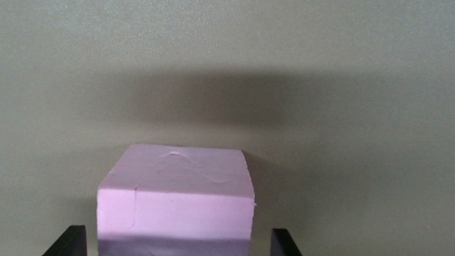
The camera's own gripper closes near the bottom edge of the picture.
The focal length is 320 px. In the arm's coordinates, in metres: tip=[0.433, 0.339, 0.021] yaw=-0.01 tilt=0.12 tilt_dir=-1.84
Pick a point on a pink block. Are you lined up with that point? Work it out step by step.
Pink block: pixel (175, 205)
Spot straight below the gripper: (178, 244)
Gap right in the image ≈ 0.003 m
Gap up in the image ≈ 0.038 m
Image right, in the arm's axes = (cos(yaw), sin(yaw)) = (cos(-0.01), sin(-0.01)) = (1.000, -0.010)
Image up, in the arm's axes = (-sin(yaw), cos(yaw)) = (0.010, 1.000)
Move = gap right × image right + gap up × image up = 0.003 × (1.000, -0.010) + 0.038 × (0.010, 1.000) = (0.003, 0.038) m
Goal = tip + move = (0.433, 0.339) + (0.003, 0.038) = (0.436, 0.377) m
Length of the move = √(0.003² + 0.038²) = 0.038 m
Lined up (within 0.02 m)? 0.038 ≥ 0.02, so no
